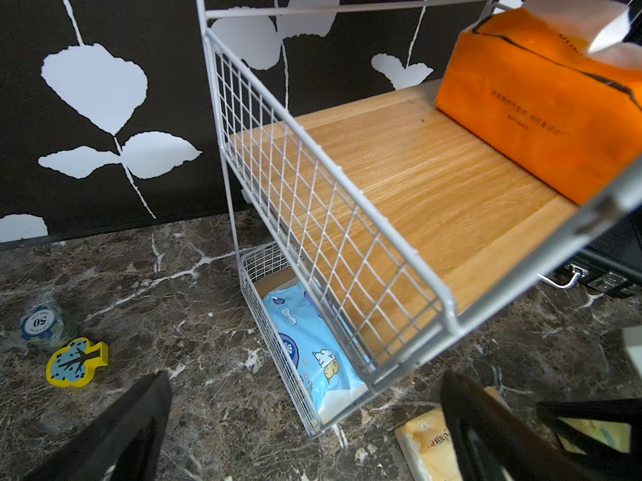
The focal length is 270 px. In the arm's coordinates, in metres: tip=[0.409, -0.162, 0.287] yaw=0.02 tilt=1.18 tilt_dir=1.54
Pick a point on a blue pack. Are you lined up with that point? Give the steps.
Blue pack: pixel (334, 386)
Going straight down, the gripper lands at: (281, 450)
Gap right in the image ~ 0.051 m
Gap up in the image ~ 0.048 m
Image right, in the arm's axes = (cos(yaw), sin(yaw)) = (cos(0.02), sin(0.02)) = (1.000, 0.020)
Image up, in the arm's axes = (-sin(yaw), cos(yaw)) = (-0.020, 1.000)
Move = gap right * image right + gap up * image up = 0.051 * (1.000, 0.020) + 0.048 * (-0.020, 1.000) = (0.050, 0.049) m
Goal = tip + move = (0.409, -0.162) + (0.050, 0.049) = (0.459, -0.113) m
Length of the move = sqrt(0.050**2 + 0.049**2) = 0.070 m
Lined up (within 0.02 m)? 0.070 >= 0.02, so no
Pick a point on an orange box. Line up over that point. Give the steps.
Orange box: pixel (570, 114)
Going straight down, the gripper lands at: (281, 450)
Gap right in the image ~ 0.170 m
Gap up in the image ~ 0.150 m
Image right, in the arm's axes = (cos(yaw), sin(yaw)) = (cos(0.02), sin(0.02)) = (1.000, 0.020)
Image up, in the arm's axes = (-sin(yaw), cos(yaw)) = (-0.020, 1.000)
Move = gap right * image right + gap up * image up = 0.170 * (1.000, 0.020) + 0.150 * (-0.020, 1.000) = (0.167, 0.153) m
Goal = tip + move = (0.409, -0.162) + (0.167, 0.153) = (0.576, -0.009) m
Length of the move = sqrt(0.167**2 + 0.153**2) = 0.226 m
Lined up before moving (within 0.02 m)? 0.226 >= 0.02, so no
